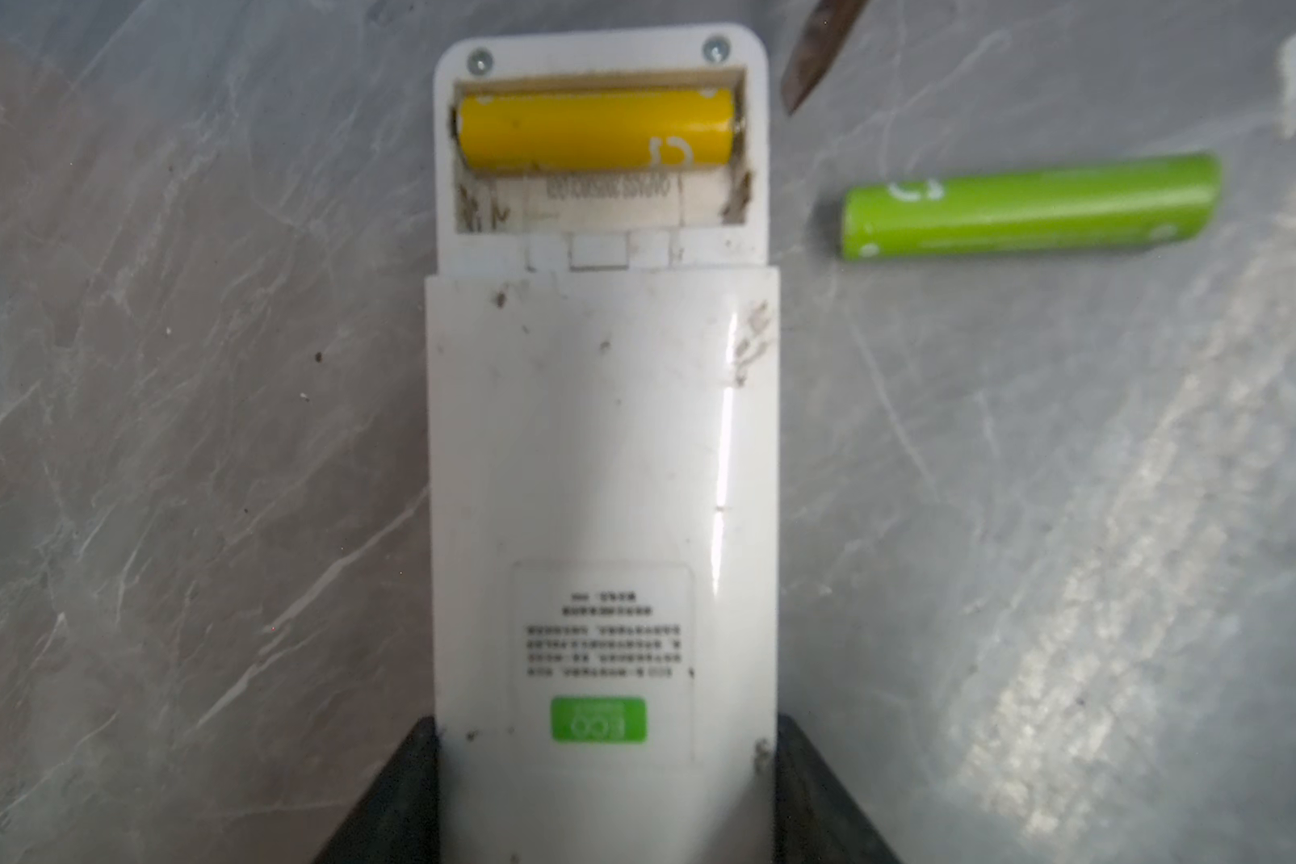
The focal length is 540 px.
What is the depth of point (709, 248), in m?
0.083
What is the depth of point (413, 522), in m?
0.123
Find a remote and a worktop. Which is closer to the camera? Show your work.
Remote: pixel (602, 434), depth ~ 8.4 cm
Worktop: pixel (144, 465), depth ~ 15.6 cm
Depths: 8.4 < 15.6
Closer to the camera: remote
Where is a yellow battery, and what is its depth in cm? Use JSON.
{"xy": [594, 128], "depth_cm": 8.4}
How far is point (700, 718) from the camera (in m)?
0.084
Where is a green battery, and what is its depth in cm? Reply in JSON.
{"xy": [1025, 206], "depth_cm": 7.5}
